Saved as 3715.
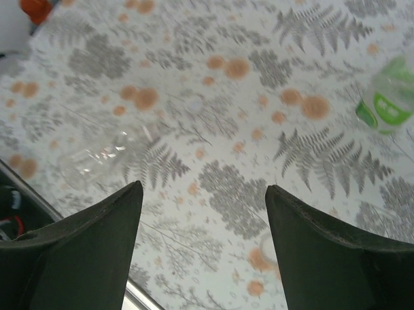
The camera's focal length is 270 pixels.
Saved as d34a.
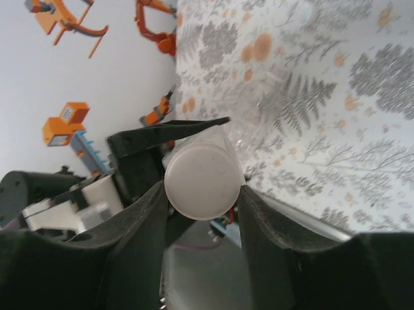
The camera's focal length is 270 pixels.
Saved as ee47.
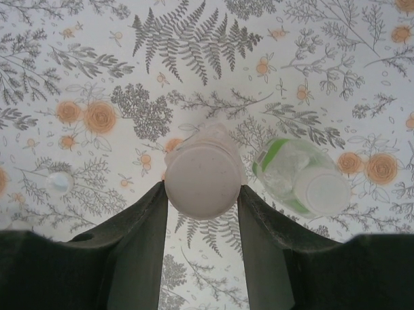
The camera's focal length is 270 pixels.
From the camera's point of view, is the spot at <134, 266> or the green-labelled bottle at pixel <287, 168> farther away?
The green-labelled bottle at pixel <287, 168>.

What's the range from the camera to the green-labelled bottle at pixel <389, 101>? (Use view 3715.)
29 cm.

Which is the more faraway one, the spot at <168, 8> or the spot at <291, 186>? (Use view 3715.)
The spot at <168, 8>.

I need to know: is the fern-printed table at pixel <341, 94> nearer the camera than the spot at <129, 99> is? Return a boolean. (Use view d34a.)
True

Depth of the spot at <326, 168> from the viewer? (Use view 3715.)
38 cm.

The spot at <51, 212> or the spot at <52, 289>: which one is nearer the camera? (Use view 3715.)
The spot at <52, 289>.

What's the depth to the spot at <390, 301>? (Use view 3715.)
5 cm.

